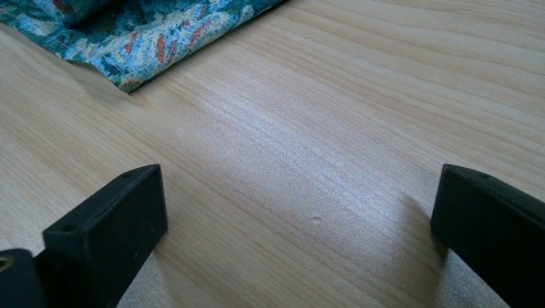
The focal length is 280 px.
For this image, is the camera closer to the spot at pixel column 522, row 229 or not, when compared with the spot at pixel column 419, row 175? Answer yes or no. yes
Tell me if the spot at pixel column 413, row 117 is nearer to the camera than 57 mm. Answer yes or no. no
Tell me the distance from the camera to the spot at pixel column 259, row 240. Report lengths in millimeters. 95 mm
Tell me the distance from the viewpoint to the spot at pixel column 373, row 100. Report lengths in millimeters. 121 mm
